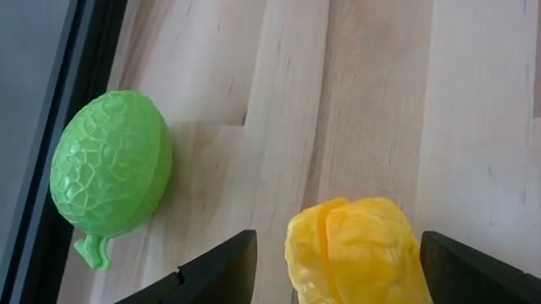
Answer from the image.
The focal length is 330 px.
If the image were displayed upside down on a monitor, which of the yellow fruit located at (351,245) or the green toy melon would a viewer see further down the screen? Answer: the green toy melon
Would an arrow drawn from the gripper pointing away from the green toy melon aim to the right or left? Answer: right
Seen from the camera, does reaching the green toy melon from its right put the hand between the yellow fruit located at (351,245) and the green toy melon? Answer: yes
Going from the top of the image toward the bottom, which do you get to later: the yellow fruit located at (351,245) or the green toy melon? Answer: the yellow fruit
